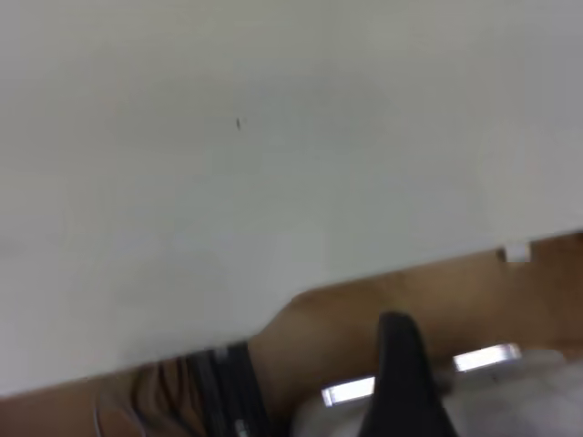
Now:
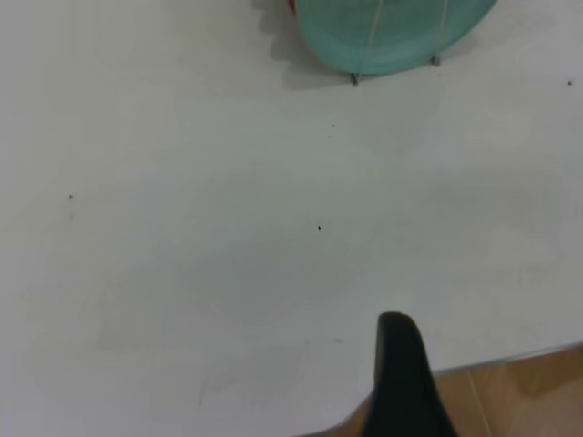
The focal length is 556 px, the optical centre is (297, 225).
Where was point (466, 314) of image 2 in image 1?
[384, 223]
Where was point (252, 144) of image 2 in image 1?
[159, 16]
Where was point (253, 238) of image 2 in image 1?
[164, 137]
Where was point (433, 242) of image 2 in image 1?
[357, 146]
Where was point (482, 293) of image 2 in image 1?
[401, 201]
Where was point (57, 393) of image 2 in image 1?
out of view
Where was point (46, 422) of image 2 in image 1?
out of view
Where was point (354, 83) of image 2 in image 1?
out of view
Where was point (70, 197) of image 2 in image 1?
out of view
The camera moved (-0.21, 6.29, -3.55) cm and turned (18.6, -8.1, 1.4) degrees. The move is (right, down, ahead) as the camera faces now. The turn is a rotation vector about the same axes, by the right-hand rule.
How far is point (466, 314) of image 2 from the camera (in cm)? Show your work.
In image 1: (384, 223)
Lens distortion: small
With the camera's turn undone = (384, 223) rotated by (-18.6, 8.1, -1.4) degrees = (477, 410)
Shift in y = 410 - 314 = 96 px
Pixels from centre = 410 - 225 = 185 px
Depth = (focal length × move down - pixels from centre × move ahead) / shift = (556 × 6.29 - 185 × (-3.55)) / 96 = (3497.24 - (-656.75)) / 96 = 4153.99 / 96 = 43.3 cm
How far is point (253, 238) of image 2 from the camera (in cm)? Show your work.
In image 1: (164, 137)
Lens distortion: small
With the camera's turn undone = (164, 137) rotated by (-18.6, 8.1, -1.4) degrees = (245, 322)
Shift in y = 322 - 238 = 84 px
Pixels from centre = 322 - 225 = 97 px
Depth = (focal length × move down - pixels from centre × move ahead) / shift = (556 × 6.29 - 97 × (-3.55)) / 84 = (3497.24 - (-344.35)) / 84 = 3841.59 / 84 = 45.7 cm
